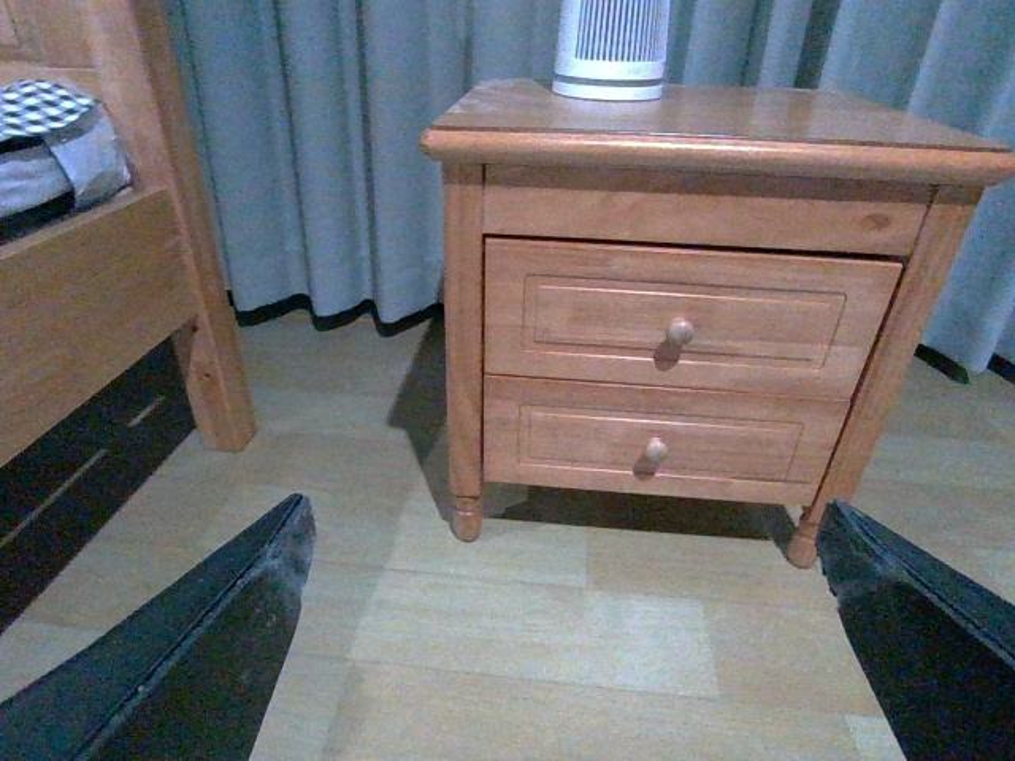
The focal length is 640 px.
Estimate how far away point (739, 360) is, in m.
0.587
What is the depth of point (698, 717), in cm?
59.1
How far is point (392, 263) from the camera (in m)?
1.091
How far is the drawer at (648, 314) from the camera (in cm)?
57.3
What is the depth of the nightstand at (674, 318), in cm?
57.1
